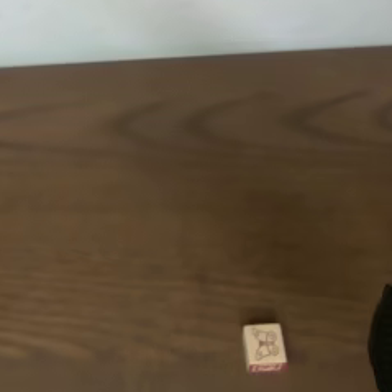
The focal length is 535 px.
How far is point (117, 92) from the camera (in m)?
0.648
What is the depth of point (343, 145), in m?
0.562
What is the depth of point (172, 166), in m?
0.575
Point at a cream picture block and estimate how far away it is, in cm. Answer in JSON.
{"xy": [265, 348], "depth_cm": 42.8}
